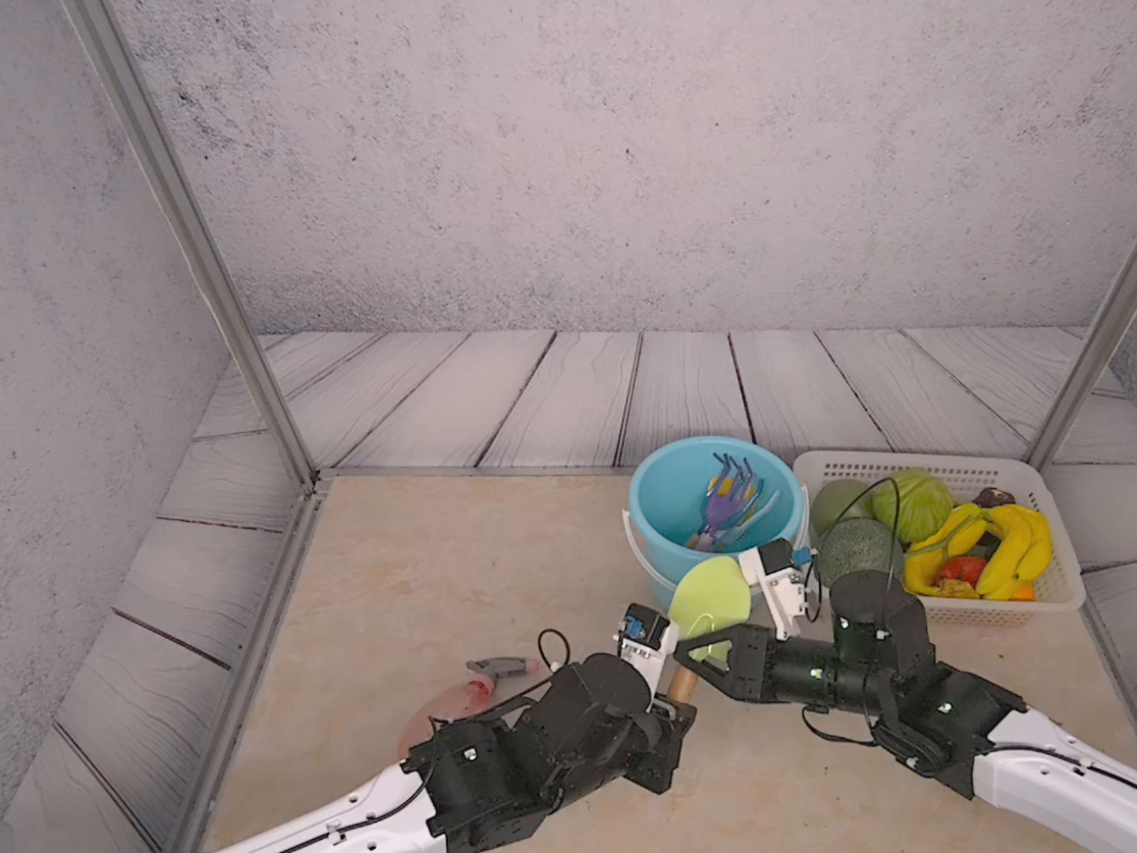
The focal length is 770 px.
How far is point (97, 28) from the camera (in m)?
0.775
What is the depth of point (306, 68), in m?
0.829
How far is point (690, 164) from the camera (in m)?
0.910
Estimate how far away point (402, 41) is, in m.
0.815
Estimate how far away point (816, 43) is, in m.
0.816
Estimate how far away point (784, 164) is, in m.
0.909
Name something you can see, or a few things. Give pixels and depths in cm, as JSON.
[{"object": "red tomato", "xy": [970, 570], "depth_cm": 99.2}, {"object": "yellow banana bunch", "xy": [1024, 551], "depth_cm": 97.4}]
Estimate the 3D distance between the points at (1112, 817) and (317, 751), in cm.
83.4
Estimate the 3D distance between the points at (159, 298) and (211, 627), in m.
0.413
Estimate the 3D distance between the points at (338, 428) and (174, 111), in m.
0.470
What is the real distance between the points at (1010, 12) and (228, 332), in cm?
100.4
